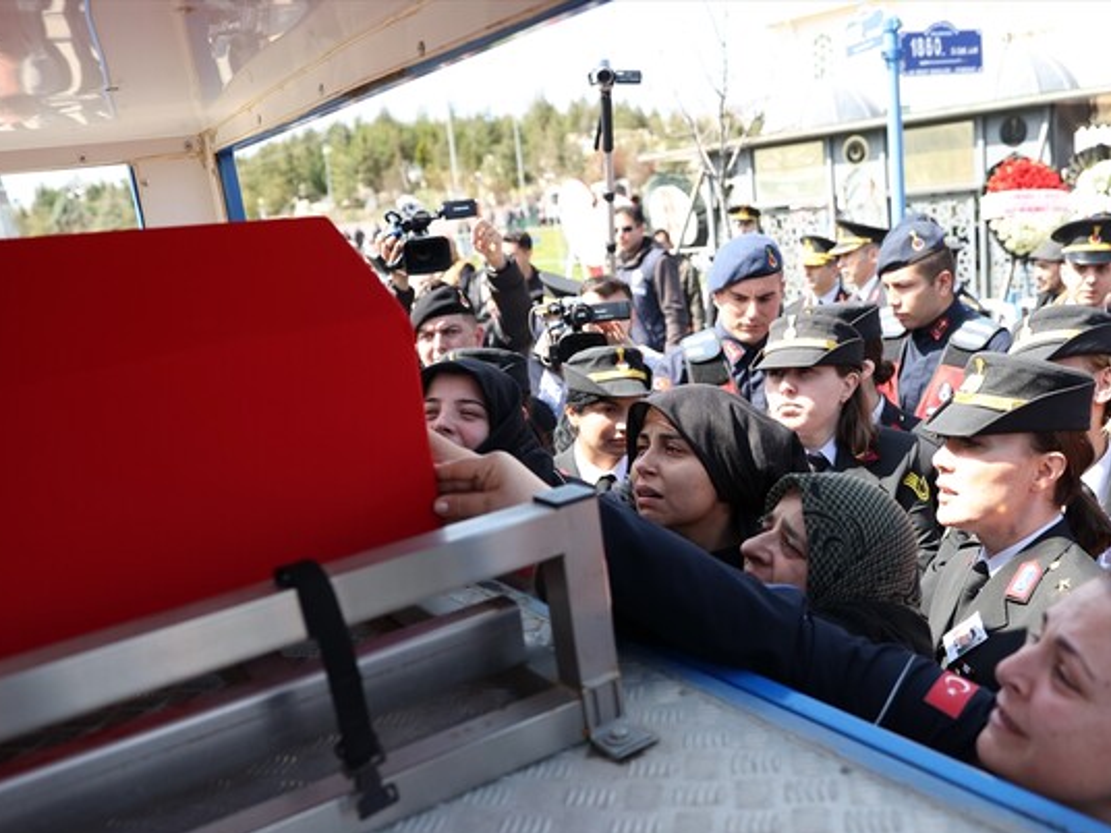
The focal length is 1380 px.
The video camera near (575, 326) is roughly 0.6ft across.
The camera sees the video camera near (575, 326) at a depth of 15.2ft.
